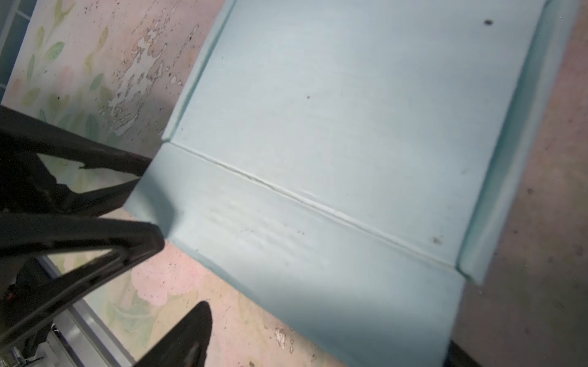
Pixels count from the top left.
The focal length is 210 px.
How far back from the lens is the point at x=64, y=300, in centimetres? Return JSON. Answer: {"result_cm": 8.6}
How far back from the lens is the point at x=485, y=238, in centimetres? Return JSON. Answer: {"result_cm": 6.4}
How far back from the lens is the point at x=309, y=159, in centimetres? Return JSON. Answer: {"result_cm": 8.6}
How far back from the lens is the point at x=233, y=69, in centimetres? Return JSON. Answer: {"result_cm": 11.2}
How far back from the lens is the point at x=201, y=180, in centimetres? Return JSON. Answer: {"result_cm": 10.2}
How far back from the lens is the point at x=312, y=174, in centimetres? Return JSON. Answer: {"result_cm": 8.4}
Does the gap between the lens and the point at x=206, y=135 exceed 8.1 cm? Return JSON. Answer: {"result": true}
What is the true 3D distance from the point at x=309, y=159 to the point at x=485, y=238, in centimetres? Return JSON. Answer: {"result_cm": 6.3}
